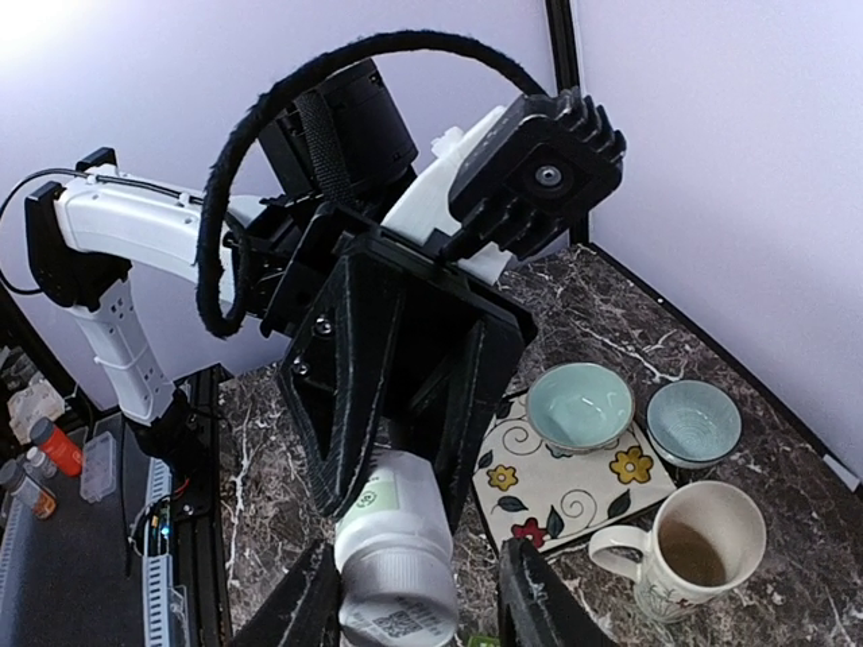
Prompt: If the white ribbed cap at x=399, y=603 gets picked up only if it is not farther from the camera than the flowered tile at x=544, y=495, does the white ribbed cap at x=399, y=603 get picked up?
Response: yes

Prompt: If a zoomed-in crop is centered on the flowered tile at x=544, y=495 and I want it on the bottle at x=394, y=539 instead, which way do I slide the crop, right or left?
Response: left

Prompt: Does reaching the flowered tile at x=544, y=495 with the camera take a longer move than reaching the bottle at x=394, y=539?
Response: yes

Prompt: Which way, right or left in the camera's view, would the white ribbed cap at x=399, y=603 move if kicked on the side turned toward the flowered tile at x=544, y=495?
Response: left

